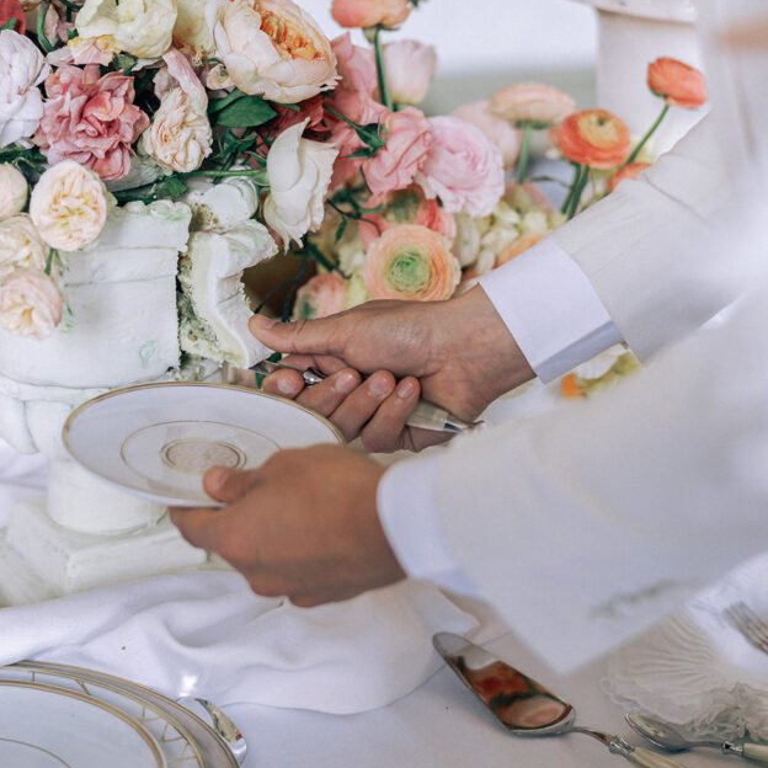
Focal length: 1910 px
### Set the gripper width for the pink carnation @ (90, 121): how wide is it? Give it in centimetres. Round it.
8 cm.

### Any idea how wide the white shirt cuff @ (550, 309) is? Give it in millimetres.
84 mm.

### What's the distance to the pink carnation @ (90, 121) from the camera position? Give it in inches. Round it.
45 in.

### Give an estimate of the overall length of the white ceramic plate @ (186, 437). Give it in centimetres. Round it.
16 cm.

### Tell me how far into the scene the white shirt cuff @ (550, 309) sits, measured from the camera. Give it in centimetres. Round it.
128 cm.

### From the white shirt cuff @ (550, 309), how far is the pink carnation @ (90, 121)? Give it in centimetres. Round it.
35 cm.

